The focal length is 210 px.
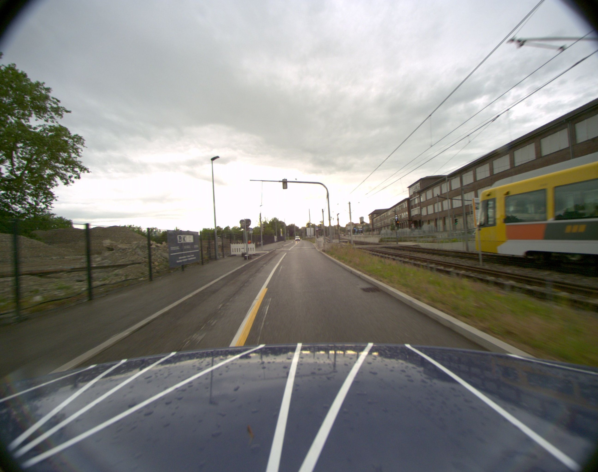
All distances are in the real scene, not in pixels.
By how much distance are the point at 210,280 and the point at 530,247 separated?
12.4 meters

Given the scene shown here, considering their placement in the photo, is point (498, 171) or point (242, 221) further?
point (498, 171)

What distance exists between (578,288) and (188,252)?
15.2 metres

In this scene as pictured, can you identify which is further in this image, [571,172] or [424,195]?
[424,195]

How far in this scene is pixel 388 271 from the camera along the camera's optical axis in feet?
28.8

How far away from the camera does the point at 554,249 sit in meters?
7.23

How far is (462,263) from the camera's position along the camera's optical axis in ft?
37.7

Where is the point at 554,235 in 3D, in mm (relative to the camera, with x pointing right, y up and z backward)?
(8758, 85, -7217)

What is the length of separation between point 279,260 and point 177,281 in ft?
23.8

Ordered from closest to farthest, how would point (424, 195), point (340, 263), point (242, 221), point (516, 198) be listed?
point (516, 198), point (340, 263), point (242, 221), point (424, 195)

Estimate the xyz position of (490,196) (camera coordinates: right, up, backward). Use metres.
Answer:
(8.70, 1.88, -9.57)

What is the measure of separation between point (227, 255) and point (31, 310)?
45.6ft

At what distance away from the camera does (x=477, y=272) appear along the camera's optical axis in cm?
866

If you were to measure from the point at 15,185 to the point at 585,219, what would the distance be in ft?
140

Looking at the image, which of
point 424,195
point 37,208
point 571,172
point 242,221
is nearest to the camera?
point 571,172

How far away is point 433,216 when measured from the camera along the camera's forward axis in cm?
6056

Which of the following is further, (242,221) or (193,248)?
(242,221)

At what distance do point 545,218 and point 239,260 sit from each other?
1574cm

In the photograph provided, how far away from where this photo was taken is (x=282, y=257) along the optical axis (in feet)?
55.5

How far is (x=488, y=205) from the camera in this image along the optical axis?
9.72m

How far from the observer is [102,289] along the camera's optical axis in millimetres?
6632

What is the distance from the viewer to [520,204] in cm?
1029

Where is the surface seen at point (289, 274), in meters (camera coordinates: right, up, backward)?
(-0.49, -1.62, -9.46)
